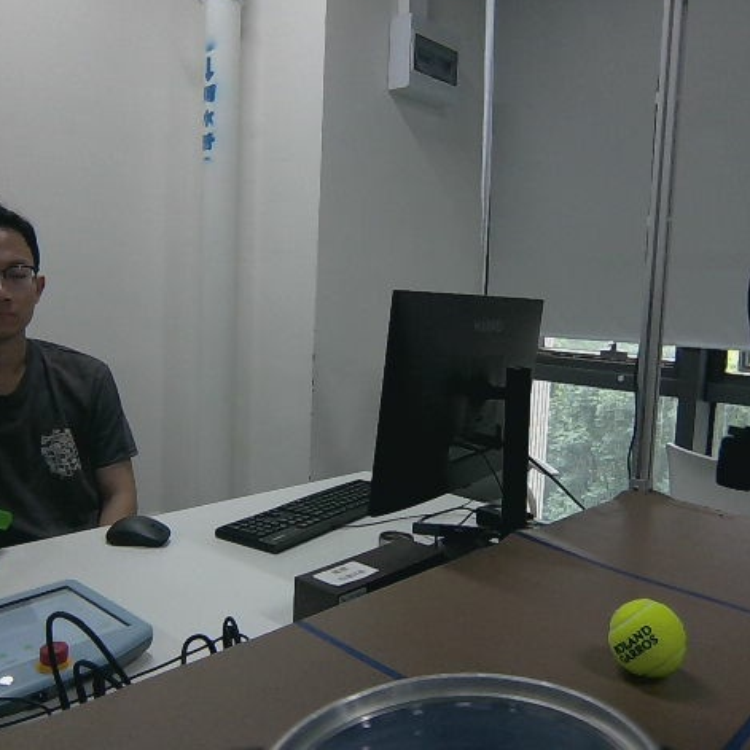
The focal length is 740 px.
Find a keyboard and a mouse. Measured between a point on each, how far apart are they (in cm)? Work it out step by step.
Keyboard: pixel (289, 526), depth: about 131.5 cm
Mouse: pixel (132, 531), depth: about 123.5 cm
Gap across the image: about 24.9 cm
Depth gap = 131.5 - 123.5 = 8.0 cm
Total distance = sqrt(gap across the image^2 + depth gap^2) = sqrt(24.9^2 + 8.0^2) = 26.2 cm
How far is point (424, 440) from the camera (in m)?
1.082
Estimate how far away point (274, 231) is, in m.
2.440
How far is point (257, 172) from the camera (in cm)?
247.4
